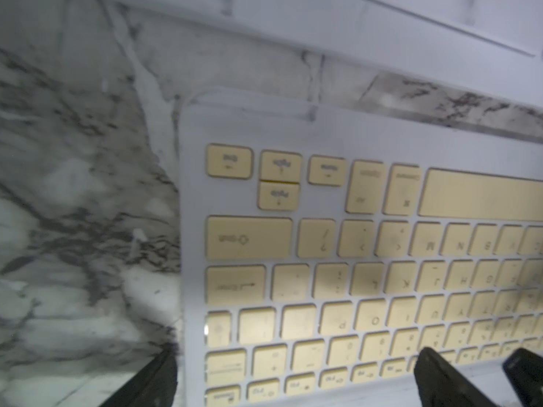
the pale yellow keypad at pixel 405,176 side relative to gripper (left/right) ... right
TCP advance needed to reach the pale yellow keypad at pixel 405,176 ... 2.8cm
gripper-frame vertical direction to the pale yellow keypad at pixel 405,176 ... up
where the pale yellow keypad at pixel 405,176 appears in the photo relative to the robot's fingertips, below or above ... above
